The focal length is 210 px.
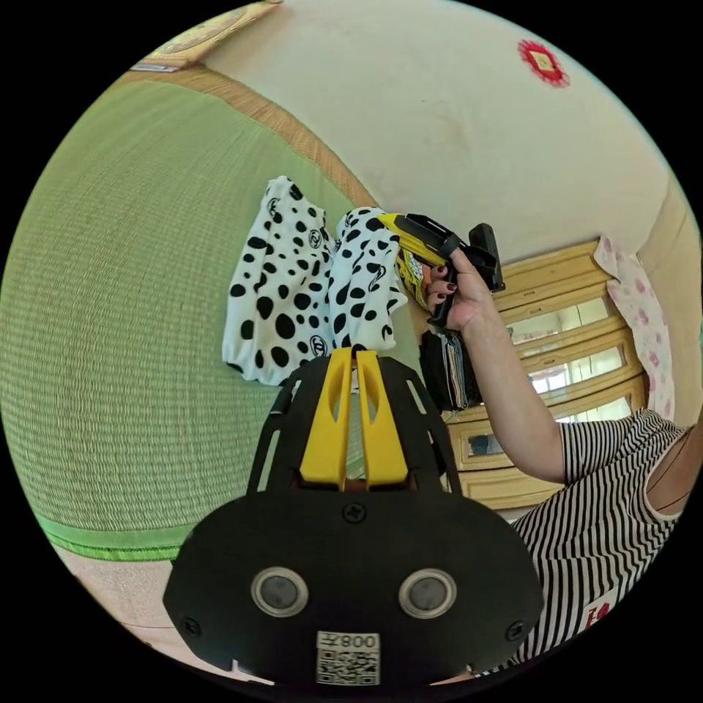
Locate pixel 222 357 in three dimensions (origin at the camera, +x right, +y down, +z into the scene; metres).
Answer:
(-0.127, -0.001, 0.174)

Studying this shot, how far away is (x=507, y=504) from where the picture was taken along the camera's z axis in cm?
91.2

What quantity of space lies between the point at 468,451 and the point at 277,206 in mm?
1574

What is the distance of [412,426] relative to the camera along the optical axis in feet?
0.254

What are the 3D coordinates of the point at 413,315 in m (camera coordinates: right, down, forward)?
(0.213, -0.154, 0.726)

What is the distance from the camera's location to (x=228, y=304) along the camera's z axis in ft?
0.579

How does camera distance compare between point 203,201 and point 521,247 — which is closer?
point 203,201

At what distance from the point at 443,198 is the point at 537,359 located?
110.2 cm

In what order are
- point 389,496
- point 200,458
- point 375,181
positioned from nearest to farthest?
point 389,496
point 200,458
point 375,181

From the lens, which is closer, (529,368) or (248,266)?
(248,266)

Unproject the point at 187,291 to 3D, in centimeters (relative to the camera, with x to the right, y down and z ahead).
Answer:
(-16.2, -6.5, 15.4)

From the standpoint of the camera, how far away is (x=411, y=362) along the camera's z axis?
1.952 ft

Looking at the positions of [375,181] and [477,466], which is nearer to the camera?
[375,181]

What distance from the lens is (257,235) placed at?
0.700 feet

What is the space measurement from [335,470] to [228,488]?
14.8cm

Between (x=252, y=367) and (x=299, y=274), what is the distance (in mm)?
136

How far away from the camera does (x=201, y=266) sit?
16.8 centimetres

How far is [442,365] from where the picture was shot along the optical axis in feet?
2.760

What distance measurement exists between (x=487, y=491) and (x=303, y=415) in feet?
5.028

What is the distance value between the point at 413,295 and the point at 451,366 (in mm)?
400

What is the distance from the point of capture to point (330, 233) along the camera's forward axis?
38.1 centimetres

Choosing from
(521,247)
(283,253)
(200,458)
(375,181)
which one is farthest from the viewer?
(521,247)

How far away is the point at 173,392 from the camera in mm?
129
